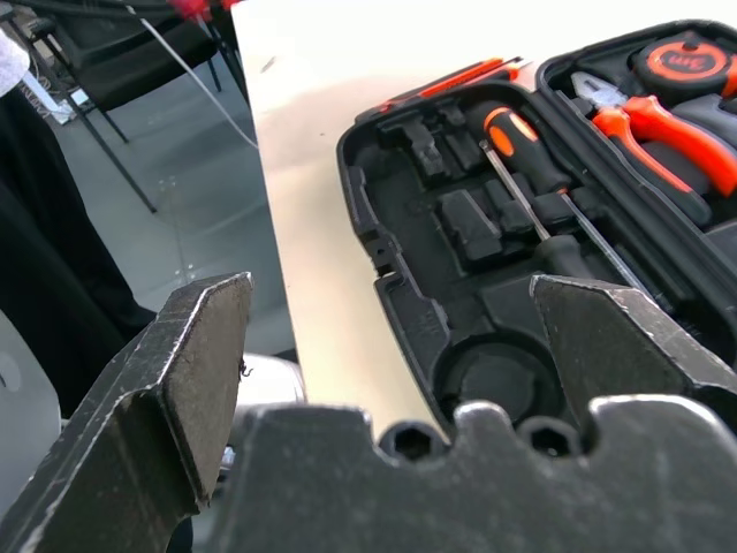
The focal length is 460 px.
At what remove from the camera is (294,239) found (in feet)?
0.889

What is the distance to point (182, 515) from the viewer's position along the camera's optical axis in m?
0.070

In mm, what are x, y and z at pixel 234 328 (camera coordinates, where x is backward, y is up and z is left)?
(-91, -10, 25)

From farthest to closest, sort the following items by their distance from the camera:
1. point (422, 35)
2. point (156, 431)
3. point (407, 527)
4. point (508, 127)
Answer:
point (422, 35), point (508, 127), point (156, 431), point (407, 527)

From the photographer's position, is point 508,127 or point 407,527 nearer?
point 407,527

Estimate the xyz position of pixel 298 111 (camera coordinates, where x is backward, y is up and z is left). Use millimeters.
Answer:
(-364, 131, 50)

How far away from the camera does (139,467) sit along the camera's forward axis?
62mm

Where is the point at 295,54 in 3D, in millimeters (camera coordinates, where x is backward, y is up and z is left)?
(-425, 205, 61)

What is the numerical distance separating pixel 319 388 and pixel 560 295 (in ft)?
0.431

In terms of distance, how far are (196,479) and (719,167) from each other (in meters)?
0.219

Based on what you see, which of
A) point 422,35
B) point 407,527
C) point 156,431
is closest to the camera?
point 407,527

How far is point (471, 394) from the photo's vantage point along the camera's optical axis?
0.459 feet

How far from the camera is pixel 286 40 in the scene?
445 mm

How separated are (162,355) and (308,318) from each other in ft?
0.545

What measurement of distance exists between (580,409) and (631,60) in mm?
237

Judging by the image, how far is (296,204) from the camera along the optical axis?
0.957 ft

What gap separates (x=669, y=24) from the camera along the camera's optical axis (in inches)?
9.68

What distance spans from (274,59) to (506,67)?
0.706 ft

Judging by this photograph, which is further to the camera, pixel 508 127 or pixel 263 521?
pixel 508 127

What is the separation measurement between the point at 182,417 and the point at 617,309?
0.068 m

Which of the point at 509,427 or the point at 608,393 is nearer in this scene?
the point at 509,427

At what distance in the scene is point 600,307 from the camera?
77mm

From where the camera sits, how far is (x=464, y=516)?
4.2cm
